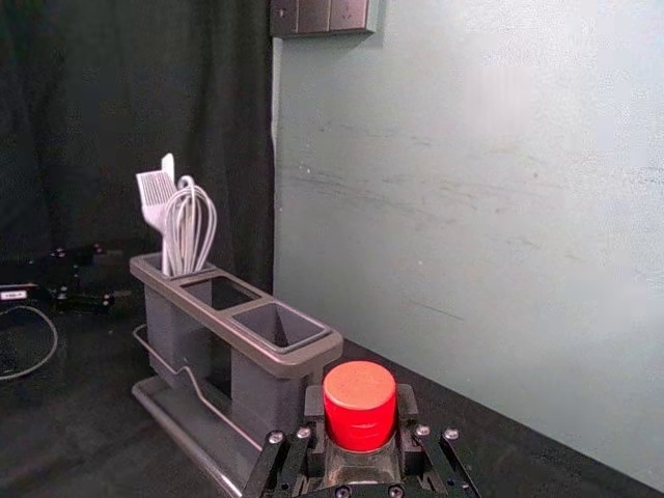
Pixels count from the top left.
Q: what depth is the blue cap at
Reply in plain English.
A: I don't see the blue cap anywhere in the frame.
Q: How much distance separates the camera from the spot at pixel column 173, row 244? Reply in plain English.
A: Estimated at 38.4 cm.
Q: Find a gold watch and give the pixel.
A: I can't find the gold watch in this picture.
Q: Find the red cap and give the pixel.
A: column 358, row 403
